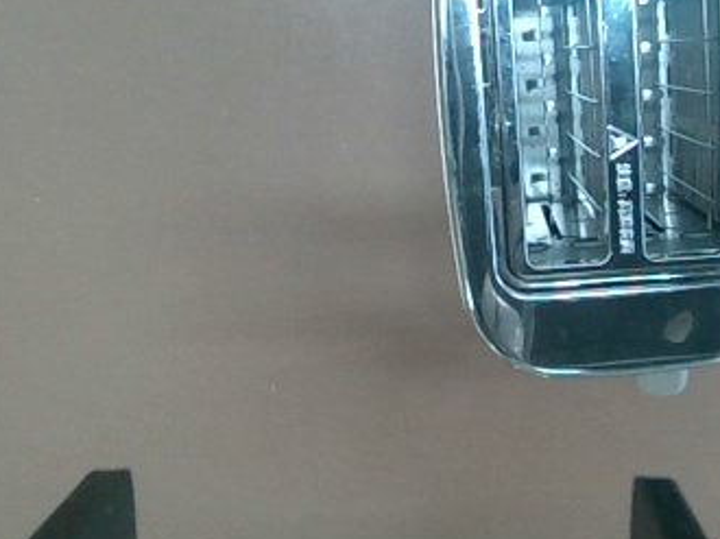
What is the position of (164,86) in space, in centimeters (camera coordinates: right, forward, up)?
(-12.6, 55.7, 12.0)

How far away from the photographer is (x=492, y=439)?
59.2cm

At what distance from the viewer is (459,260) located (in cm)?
38.3

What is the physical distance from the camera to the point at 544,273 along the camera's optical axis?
37.5cm

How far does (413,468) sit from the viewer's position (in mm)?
604

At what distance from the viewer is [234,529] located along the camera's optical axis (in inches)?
24.85

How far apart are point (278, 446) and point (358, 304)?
0.388 feet

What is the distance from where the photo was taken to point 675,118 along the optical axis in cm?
43.2

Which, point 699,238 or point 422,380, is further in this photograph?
point 422,380

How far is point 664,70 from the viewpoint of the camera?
0.43 m

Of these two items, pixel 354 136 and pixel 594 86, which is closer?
pixel 594 86

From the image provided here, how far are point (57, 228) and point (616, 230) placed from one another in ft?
1.26

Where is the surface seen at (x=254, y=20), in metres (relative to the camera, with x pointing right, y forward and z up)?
(-0.067, 0.539, 0.160)

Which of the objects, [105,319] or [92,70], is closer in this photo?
[92,70]

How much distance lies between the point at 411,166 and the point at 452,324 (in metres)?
0.11

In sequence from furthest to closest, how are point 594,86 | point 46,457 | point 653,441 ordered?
point 46,457 > point 653,441 > point 594,86

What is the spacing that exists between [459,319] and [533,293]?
0.20m

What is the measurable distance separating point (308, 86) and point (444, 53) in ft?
0.67

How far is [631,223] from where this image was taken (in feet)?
1.23

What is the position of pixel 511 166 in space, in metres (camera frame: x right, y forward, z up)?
(0.067, 0.367, 0.046)

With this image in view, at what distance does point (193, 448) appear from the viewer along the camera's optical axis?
0.62 metres

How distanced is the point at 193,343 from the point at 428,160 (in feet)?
0.67

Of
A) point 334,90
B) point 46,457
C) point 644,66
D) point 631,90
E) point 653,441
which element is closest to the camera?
point 631,90
